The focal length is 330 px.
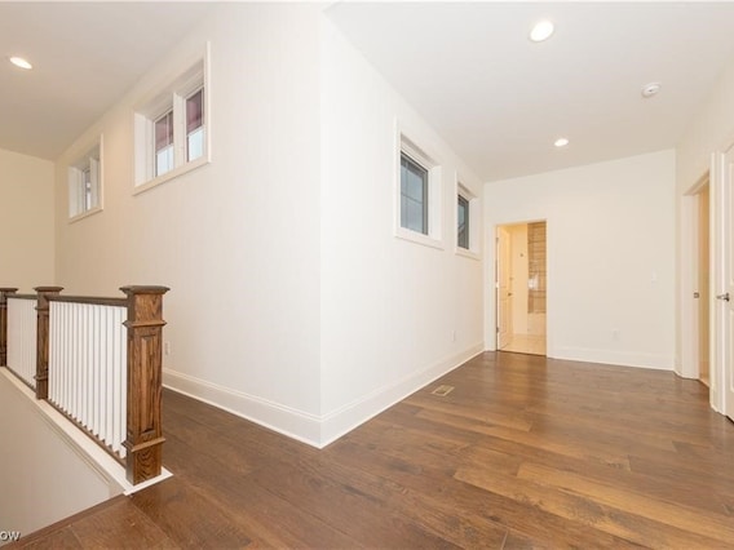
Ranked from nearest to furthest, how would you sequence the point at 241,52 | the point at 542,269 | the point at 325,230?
the point at 325,230 → the point at 241,52 → the point at 542,269

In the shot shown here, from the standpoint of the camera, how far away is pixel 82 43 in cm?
290

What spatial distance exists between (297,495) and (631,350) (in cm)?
462

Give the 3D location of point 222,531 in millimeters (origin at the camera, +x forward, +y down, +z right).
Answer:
(1327, 1040, -586)

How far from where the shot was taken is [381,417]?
251cm

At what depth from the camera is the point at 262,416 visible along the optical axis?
7.66 ft

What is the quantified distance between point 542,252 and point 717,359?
16.1 ft

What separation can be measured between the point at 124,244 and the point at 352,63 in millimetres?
3187

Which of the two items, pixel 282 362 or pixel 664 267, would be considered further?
pixel 664 267

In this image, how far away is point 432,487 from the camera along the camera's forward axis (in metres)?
1.63

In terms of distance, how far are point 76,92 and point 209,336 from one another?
11.0 feet

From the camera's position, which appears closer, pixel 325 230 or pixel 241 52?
pixel 325 230

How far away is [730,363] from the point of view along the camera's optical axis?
2.52m

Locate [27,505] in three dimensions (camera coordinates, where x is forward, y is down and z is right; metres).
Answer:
(2.71, 1.93, -2.85)

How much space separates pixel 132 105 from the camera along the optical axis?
356cm

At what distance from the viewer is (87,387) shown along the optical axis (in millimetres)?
2042

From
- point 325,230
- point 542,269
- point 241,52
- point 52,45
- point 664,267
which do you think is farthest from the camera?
point 542,269

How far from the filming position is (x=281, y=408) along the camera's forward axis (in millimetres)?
2244

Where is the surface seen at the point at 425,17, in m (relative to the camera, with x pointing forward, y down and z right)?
(2.18, -1.69, 0.38)

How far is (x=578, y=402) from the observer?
2.88m

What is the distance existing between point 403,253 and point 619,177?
350cm

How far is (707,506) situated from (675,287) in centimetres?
346

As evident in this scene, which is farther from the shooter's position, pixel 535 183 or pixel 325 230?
pixel 535 183
